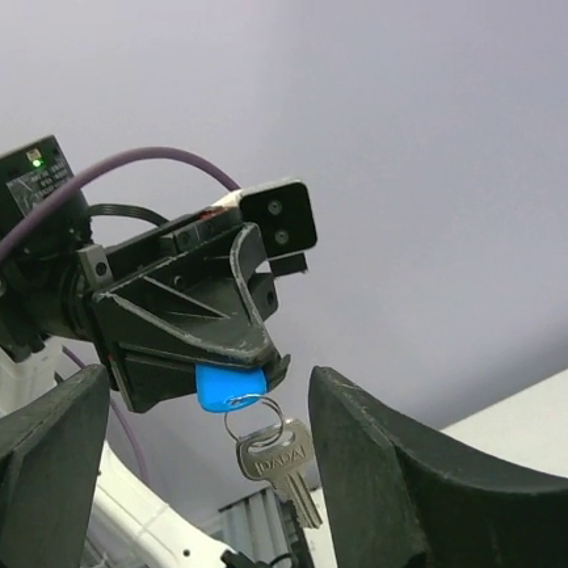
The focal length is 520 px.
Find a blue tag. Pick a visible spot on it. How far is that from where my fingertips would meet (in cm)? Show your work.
Where the fingertips would meet: pixel (208, 378), depth ≈ 14.9 cm
Blue tag: pixel (219, 386), depth ≈ 16.9 cm
Forward = object depth - fingertip depth = 16.9 - 14.9 = 2.0 cm
Right of the fingertips ≈ 0.3 cm
Down from the fingertips ≈ 0.5 cm
Straight-line distance = sqrt(forward^2 + right^2 + down^2) = sqrt(2.0^2 + 0.3^2 + 0.5^2) = 2.1 cm
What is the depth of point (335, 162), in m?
0.660
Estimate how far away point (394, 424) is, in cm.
9.8
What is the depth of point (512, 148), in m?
0.672
